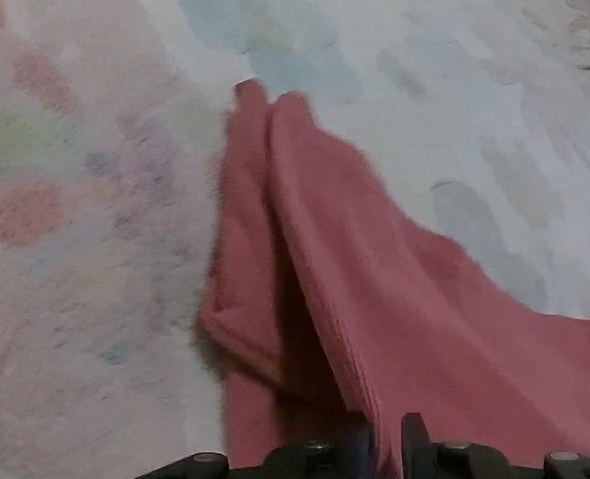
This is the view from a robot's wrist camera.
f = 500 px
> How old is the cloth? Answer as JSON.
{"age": null, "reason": "can't tell from a photo"}
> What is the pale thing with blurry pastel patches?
It looks like a patterned sheet or bedspread.
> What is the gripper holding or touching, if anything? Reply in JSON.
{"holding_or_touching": "reddish-pink cloth"}
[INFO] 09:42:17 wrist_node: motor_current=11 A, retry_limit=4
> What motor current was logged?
11 A
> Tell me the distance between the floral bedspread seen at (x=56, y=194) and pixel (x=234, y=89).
around 12.8 centimetres
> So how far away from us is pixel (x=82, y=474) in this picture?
around 13.5 centimetres
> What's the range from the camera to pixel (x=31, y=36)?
around 19.9 centimetres
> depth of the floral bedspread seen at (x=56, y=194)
around 17.5 centimetres
